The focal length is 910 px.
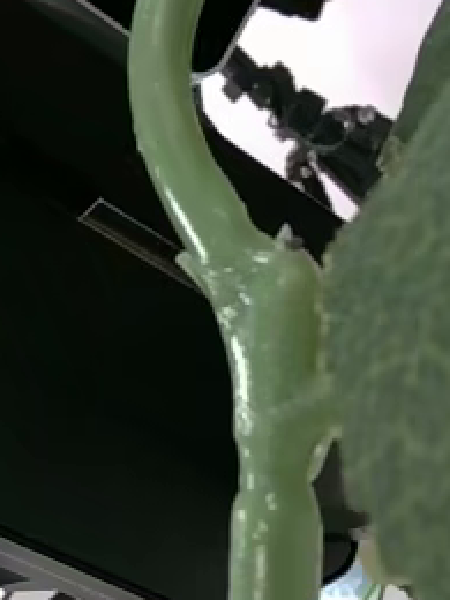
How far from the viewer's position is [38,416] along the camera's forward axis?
0.107 m

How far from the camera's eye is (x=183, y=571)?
4.38 inches

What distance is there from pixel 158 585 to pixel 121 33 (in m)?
0.096

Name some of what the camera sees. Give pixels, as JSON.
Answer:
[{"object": "stem", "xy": [266, 587]}]

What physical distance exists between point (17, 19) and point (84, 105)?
0.014 meters

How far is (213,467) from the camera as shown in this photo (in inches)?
4.65

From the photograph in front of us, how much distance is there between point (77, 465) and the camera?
10.8 cm

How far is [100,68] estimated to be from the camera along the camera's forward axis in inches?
5.07

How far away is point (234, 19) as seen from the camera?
17.1 cm

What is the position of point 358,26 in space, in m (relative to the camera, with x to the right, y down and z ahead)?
(0.344, -0.698, 2.427)

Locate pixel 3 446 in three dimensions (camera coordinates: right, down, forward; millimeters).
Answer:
(-26, 17, 104)

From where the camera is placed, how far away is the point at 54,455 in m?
0.107

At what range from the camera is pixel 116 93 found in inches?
5.08
